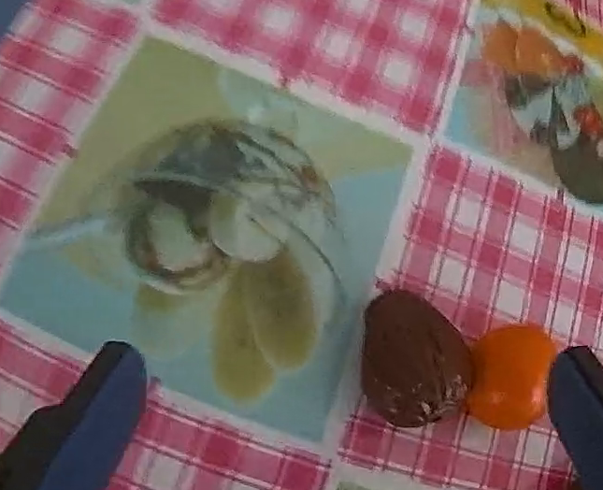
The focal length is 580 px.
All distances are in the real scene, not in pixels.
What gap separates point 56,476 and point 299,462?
0.106m

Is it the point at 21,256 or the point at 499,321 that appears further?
the point at 499,321

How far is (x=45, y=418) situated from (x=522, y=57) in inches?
9.37

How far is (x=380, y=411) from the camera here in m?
0.169

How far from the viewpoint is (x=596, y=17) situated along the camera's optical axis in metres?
0.271

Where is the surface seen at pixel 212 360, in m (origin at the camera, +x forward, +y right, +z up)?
(0.175, -0.028, -0.036)

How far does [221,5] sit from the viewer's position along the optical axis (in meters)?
0.213

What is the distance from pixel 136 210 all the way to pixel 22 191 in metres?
0.040

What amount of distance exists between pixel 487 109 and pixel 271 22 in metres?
0.096

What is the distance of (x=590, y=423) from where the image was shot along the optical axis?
0.293 ft

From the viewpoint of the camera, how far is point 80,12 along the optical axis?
0.199 m

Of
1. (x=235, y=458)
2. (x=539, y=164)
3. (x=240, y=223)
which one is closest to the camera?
(x=235, y=458)

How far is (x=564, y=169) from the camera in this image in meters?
0.225

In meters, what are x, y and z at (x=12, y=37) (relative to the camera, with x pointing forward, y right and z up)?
(0.191, -0.113, 0.076)

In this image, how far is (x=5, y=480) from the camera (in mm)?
72

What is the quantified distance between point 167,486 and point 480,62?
20.5 cm

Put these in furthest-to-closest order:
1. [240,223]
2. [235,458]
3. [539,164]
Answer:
[539,164]
[240,223]
[235,458]

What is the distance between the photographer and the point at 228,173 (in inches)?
7.66

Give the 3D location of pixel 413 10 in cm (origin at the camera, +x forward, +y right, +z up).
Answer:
(23.1, 4.8, 10.1)

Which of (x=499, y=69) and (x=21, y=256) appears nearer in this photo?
(x=21, y=256)

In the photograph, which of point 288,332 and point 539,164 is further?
point 539,164

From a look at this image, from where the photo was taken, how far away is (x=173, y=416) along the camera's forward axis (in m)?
0.167

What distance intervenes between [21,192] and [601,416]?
17.7 centimetres
